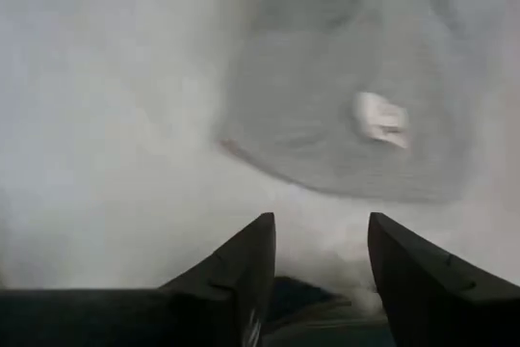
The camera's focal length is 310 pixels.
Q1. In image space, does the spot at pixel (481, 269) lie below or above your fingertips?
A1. below

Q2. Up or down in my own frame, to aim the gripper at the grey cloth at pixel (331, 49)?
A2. up

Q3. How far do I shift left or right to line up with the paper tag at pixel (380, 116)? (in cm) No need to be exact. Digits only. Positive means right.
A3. +6

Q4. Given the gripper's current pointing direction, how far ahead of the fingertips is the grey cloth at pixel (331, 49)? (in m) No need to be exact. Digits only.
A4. 0.17

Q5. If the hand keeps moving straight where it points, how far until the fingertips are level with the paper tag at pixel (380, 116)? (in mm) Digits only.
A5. 158

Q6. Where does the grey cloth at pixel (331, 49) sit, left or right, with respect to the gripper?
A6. right

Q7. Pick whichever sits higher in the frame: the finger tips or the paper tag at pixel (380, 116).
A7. the paper tag at pixel (380, 116)

